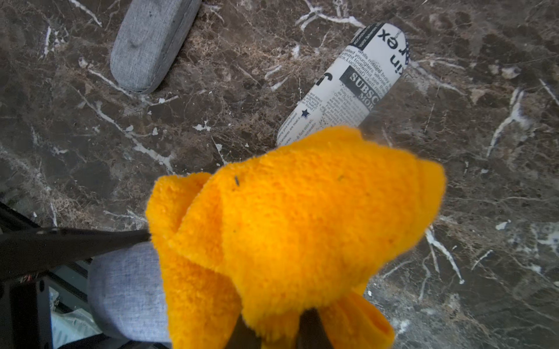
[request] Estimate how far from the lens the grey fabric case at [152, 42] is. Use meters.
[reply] 0.225 m
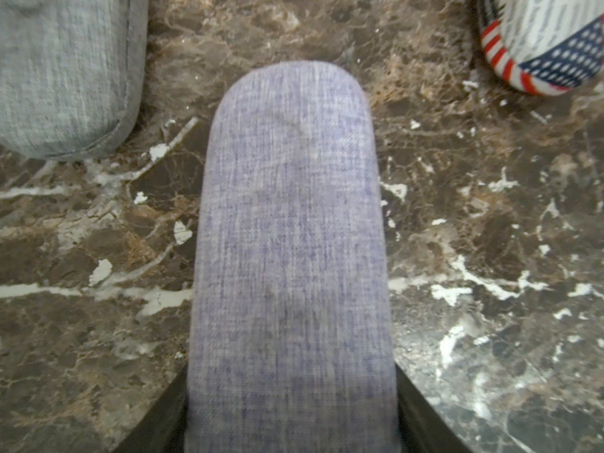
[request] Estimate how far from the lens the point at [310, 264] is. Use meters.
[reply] 0.070 m
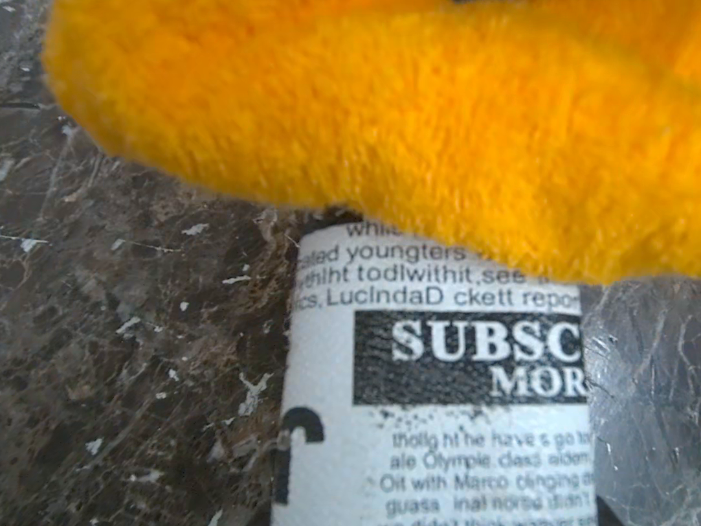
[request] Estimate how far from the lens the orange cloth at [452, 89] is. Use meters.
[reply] 0.072 m
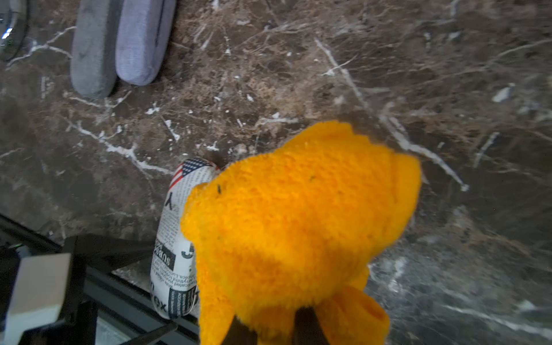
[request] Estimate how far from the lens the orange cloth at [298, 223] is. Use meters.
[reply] 0.066 m
